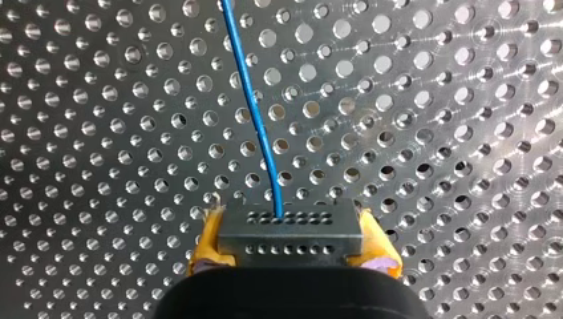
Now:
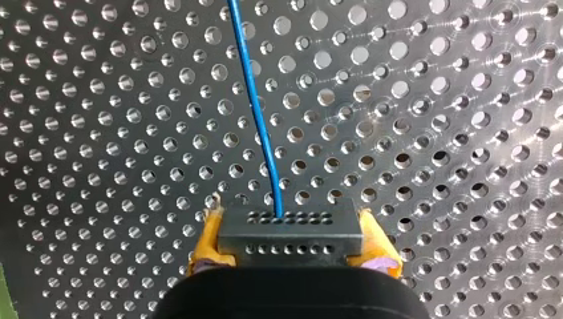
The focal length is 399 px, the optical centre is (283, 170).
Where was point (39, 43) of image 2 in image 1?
[21, 52]
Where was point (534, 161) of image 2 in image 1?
[516, 174]
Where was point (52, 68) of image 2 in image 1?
[34, 77]
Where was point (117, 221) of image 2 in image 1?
[101, 232]
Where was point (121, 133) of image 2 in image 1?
[105, 143]
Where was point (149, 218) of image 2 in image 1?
[133, 229]
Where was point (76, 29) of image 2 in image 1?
[59, 39]
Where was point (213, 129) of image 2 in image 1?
[198, 140]
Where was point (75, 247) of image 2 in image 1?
[57, 258]
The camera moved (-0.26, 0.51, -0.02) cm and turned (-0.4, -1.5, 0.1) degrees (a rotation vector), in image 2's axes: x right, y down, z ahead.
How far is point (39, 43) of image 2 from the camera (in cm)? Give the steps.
Match in image 1: (21, 52)
Lens distortion: small
Without the rotation = (21, 52) rotated by (0.4, 1.5, -0.1) degrees = (35, 51)
Parallax in y = 51 - 43 = 8 px, too small to triangulate
Depth by eye ≈ 24.7 cm
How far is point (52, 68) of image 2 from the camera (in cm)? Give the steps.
Match in image 1: (34, 77)
Lens distortion: small
Without the rotation = (34, 77) rotated by (0.4, 1.5, -0.1) degrees = (48, 76)
Parallax in y = 76 - 68 = 8 px, too small to triangulate
Depth by eye ≈ 25.0 cm
